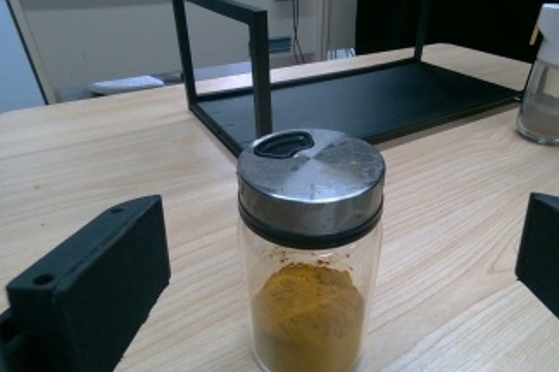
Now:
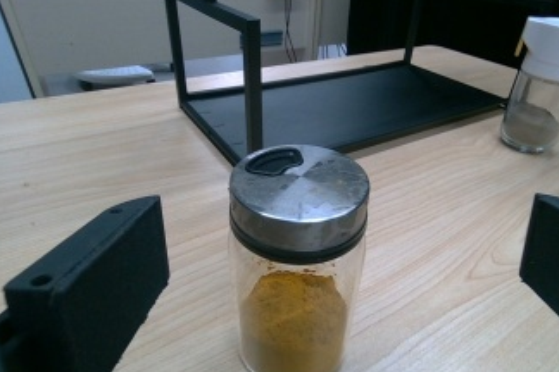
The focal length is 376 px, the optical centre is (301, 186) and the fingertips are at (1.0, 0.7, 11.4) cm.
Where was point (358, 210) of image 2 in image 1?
[373, 191]
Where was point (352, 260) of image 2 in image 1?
[369, 248]
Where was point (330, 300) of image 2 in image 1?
[346, 294]
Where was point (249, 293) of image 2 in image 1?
[261, 288]
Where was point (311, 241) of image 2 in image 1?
[324, 224]
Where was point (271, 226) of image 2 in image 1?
[282, 208]
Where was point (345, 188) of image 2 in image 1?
[360, 169]
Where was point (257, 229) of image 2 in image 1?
[267, 213]
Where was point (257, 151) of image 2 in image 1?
[265, 136]
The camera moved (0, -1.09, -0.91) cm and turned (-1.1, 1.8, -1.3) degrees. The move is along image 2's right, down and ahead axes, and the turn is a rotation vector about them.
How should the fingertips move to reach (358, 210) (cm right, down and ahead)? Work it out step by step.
Match in image 1: (373, 191)
Lens distortion: small
Without the rotation = (373, 191) rotated by (1.1, -1.8, 1.3) degrees = (361, 185)
Shift in y = 185 - 210 = -25 px
Pixels from centre = 185 - 186 = -1 px
Depth = (focal length * move down - pixels from centre * move ahead) / shift = (376 * (-1.09) - (-1) * (-0.91)) / (-25) = (-409.84 - 0.91) / (-25) = -410.75 / (-25) = 16.4 cm
Right of the camera = (x - centre x) * depth / focal length = (358 - 301) * 16.4 / 376 = 2.5 cm
Down from the camera = (y - centre y) * depth / focal length = (210 - 186) * 16.4 / 376 = 1.0 cm
From the fingertips = (right, down, depth) - fingertips = (2.5, 1.0, 16.4) - (1.0, 0.7, 11.4) = (1.5, 0.3, 5.0) cm
Would the fingertips close on that exact spot? no
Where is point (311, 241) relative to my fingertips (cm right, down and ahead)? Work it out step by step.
Match in image 1: (324, 224)
Lens distortion: small
Without the rotation = (324, 224) rotated by (1.1, -1.8, 1.3) degrees = (311, 217)
Shift in y = 217 - 241 = -24 px
Pixels from centre = 217 - 186 = 31 px
Depth = (focal length * move down - pixels from centre * move ahead) / shift = (376 * (-1.09) - 31 * (-0.91)) / (-24) = (-409.84 - (-28.21)) / (-24) = -381.63 / (-24) = 15.9 cm
Right of the camera = (x - centre x) * depth / focal length = (311 - 301) * 15.9 / 376 = 0.4 cm
Down from the camera = (y - centre y) * depth / focal length = (241 - 186) * 15.9 / 376 = 2.3 cm
From the fingertips = (right, down, depth) - fingertips = (0.4, 2.3, 15.9) - (1.0, 0.7, 11.4) = (-0.6, 1.6, 4.5) cm
Would the fingertips close on that exact spot? no
